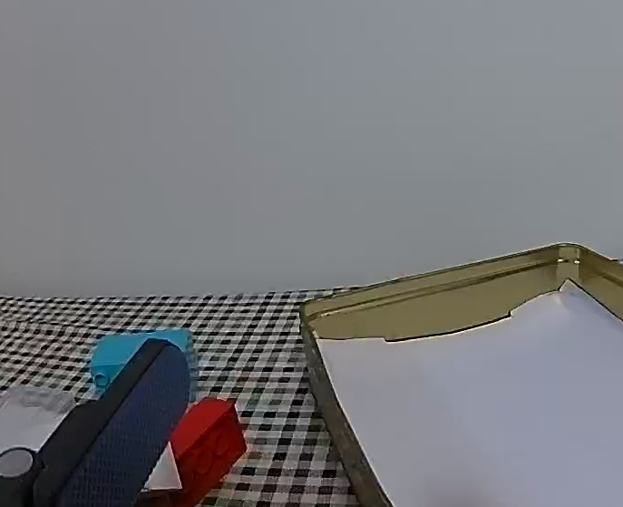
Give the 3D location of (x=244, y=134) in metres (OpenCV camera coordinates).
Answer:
(-0.056, -0.094, 0.446)

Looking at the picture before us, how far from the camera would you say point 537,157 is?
1.385 ft

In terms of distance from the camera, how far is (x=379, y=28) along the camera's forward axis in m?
0.394

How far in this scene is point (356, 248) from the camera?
1.571 ft

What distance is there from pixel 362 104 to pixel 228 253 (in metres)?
0.176

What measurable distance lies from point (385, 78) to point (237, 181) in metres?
0.150

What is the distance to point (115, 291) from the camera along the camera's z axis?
1.738 ft

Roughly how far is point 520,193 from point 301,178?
181 millimetres

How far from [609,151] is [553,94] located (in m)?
0.074

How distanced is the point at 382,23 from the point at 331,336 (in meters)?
0.230

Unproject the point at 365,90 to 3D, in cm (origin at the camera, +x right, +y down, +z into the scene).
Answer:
(4.0, -12.5, 41.7)

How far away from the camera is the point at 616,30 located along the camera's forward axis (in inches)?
14.61

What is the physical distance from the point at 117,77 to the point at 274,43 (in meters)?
0.140

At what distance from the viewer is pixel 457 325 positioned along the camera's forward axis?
396 mm

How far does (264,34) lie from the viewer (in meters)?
0.409

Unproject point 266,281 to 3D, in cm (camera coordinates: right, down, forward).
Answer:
(-4.1, 2.5, 50.5)

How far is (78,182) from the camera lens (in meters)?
0.485

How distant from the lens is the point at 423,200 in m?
0.452
